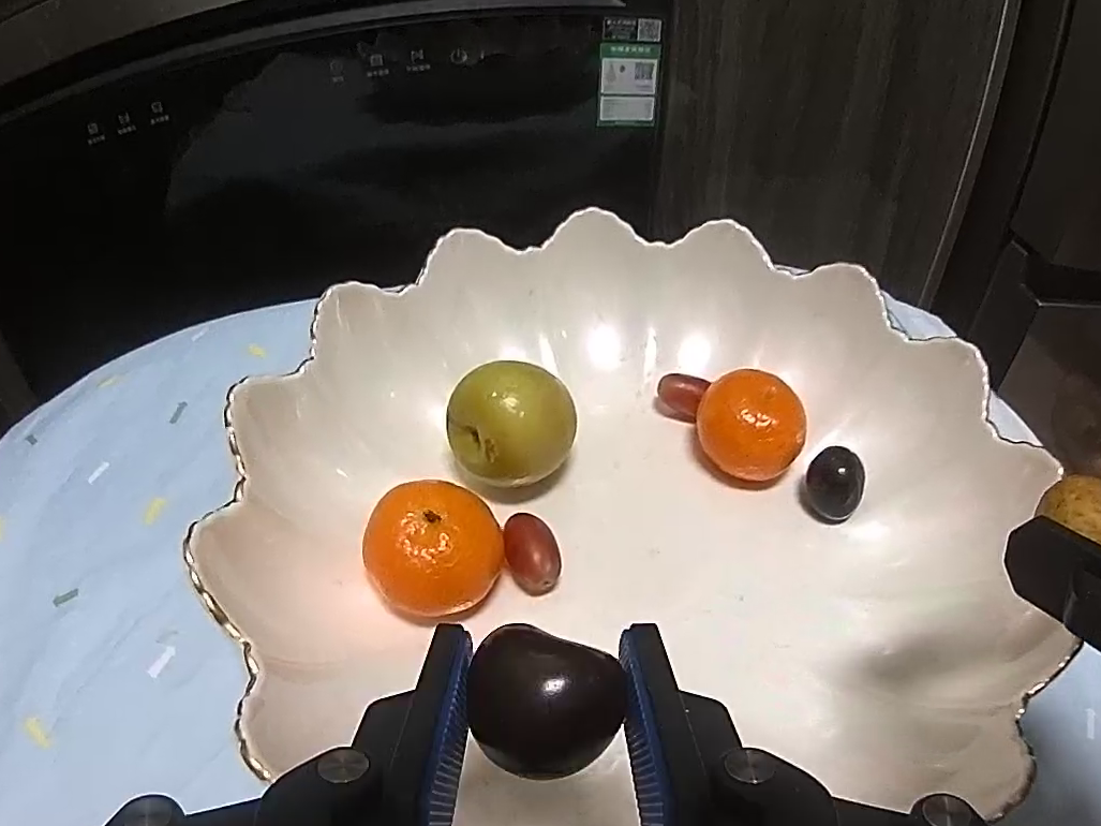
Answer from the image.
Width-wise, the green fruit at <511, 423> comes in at 5 cm.
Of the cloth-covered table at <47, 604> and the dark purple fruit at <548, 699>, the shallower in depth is the dark purple fruit.
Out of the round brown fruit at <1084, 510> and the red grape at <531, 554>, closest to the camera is the round brown fruit.
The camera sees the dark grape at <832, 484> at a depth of 23 cm.
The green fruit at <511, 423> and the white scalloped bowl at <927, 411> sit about 17 cm from each other.
